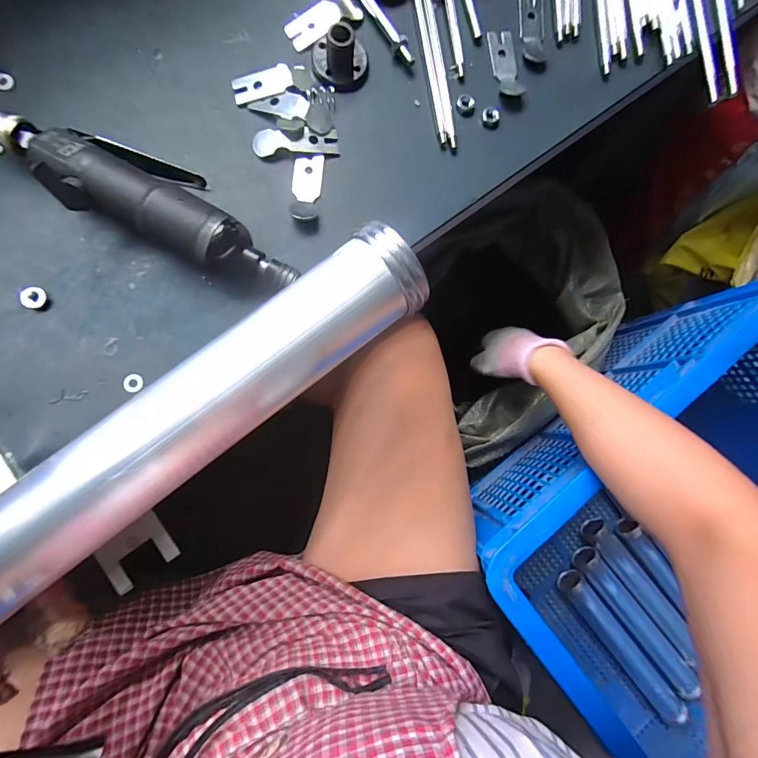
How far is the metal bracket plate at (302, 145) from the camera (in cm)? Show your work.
Edges: (252, 144), (337, 140)
Real size: about 6.4 cm
Size in the image = sqrt((337 - 252)^2 + (144 - 140)^2) = 85 px
Focal length: about 390 px
Depth = focal length * real size / size in the image = 390 * 6.4 / 85 = 29.4 cm
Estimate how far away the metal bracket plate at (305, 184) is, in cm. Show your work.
Edges: (309, 157), (302, 222)
Real size: about 4.9 cm
Size in the image = sqrt((309 - 302)^2 + (222 - 157)^2) = 65 px
Depth = focal length * real size / size in the image = 390 * 4.9 / 65 = 29.4 cm
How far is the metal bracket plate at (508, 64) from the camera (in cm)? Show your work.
Edges: (496, 32), (513, 97)
Real size: about 5.5 cm
Size in the image = sqrt((513 - 496)^2 + (97 - 32)^2) = 67 px
Depth = focal length * real size / size in the image = 390 * 5.5 / 67 = 32.0 cm
